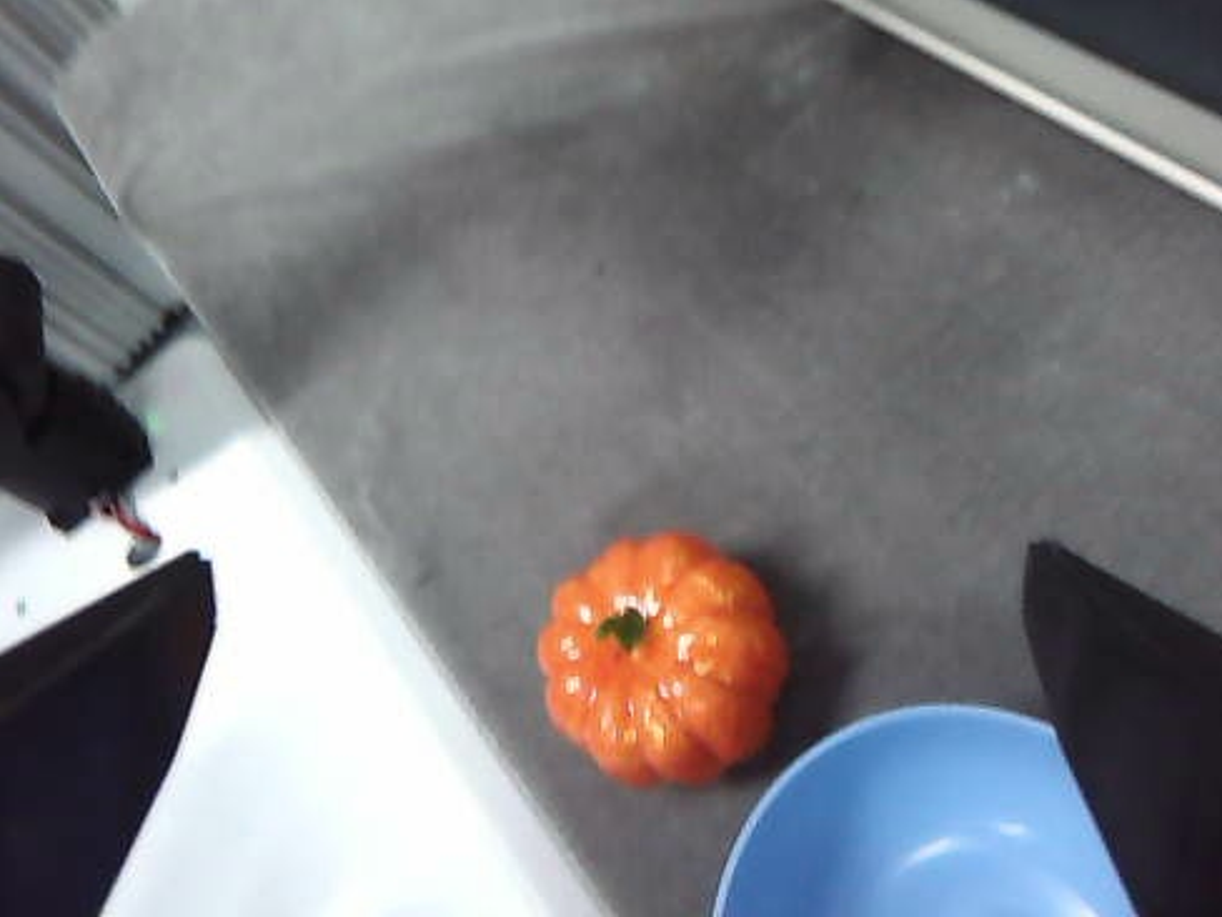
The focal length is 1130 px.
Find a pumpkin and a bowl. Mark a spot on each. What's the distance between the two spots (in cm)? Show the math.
Pumpkin: at (662, 655), depth ≈ 35.8 cm
Bowl: at (925, 818), depth ≈ 33.8 cm
Gap in the image plane ≈ 8.8 cm
Depth gap = 35.8 − 33.8 = 2.0 cm
Distance = √(gap in the image plane² + depth gap²) = √(8.8² + 2.0²) = 9.0 cm
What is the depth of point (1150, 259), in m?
0.422
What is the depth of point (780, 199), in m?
0.502
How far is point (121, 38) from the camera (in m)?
0.792
